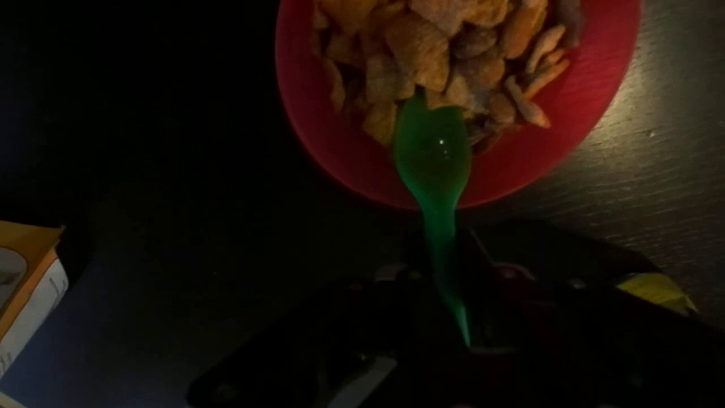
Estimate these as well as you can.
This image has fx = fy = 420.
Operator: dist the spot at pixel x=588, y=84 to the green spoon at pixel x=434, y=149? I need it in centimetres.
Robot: I'd say 5.8 centimetres.
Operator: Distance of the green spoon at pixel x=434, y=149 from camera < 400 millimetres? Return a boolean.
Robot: True
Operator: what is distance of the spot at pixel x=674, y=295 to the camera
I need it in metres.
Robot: Looks like 0.247 metres.
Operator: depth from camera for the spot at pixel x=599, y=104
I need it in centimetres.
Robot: Estimated at 14.4 centimetres.
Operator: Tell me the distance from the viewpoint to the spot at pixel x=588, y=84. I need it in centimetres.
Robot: Maybe 14.6 centimetres.
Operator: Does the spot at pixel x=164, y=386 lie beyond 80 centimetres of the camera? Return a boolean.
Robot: False
